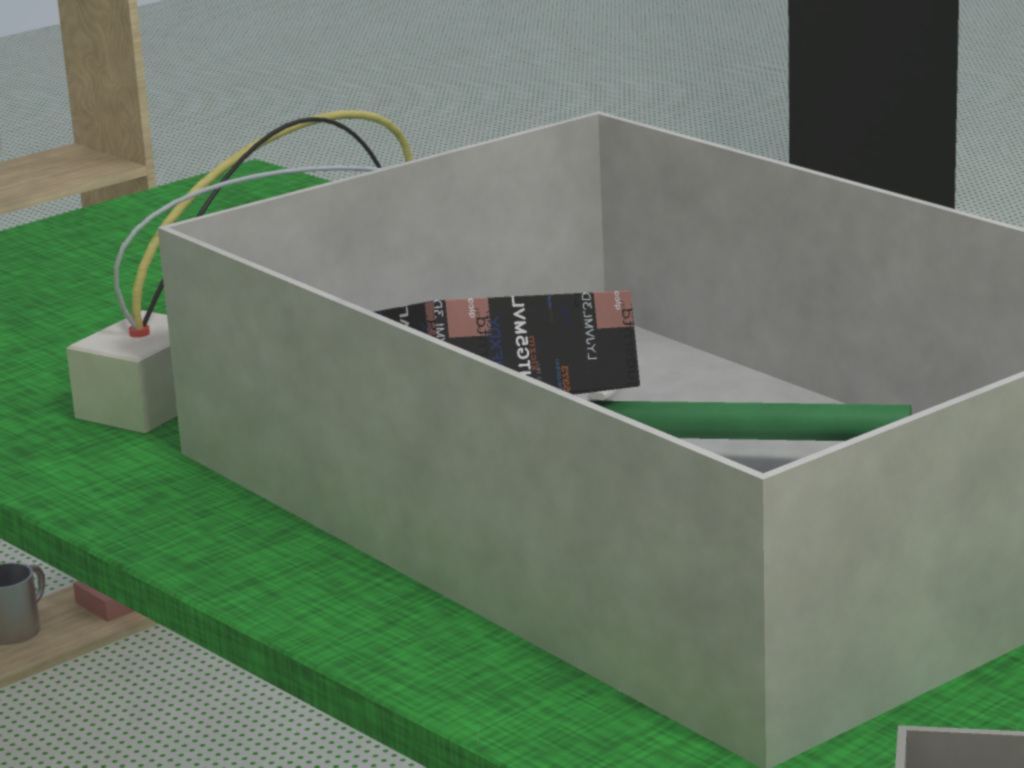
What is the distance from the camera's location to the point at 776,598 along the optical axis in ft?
4.16

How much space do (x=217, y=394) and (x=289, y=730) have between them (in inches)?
48.12

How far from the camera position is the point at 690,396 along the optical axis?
5.872 feet

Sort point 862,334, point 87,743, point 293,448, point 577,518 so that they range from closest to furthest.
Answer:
1. point 577,518
2. point 293,448
3. point 862,334
4. point 87,743

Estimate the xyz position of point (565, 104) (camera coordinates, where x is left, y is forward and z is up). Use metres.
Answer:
(-0.118, 5.350, 0.615)

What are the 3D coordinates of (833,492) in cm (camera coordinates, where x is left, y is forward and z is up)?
(-16.8, 127.4, -5.7)

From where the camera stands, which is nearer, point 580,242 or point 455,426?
point 455,426

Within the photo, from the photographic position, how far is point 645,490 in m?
1.32

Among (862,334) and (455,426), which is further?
(862,334)

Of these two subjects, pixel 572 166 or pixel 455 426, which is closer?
pixel 455 426

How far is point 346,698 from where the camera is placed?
4.645 feet

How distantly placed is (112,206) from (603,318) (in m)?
0.82

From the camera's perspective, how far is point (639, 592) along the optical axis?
4.421 ft

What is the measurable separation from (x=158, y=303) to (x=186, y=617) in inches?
22.43

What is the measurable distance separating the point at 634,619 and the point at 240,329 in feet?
1.32

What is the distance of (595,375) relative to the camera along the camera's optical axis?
163.0 centimetres

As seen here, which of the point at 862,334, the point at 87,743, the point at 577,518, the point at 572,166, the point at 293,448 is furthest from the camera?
the point at 87,743

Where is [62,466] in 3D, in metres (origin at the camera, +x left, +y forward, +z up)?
(0.320, 1.731, -0.059)

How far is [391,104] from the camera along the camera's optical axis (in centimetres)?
542.1

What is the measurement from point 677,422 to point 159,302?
1.928ft

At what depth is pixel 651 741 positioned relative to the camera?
52.51 inches

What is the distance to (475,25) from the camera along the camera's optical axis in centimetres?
609.1

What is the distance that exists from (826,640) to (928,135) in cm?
292.3
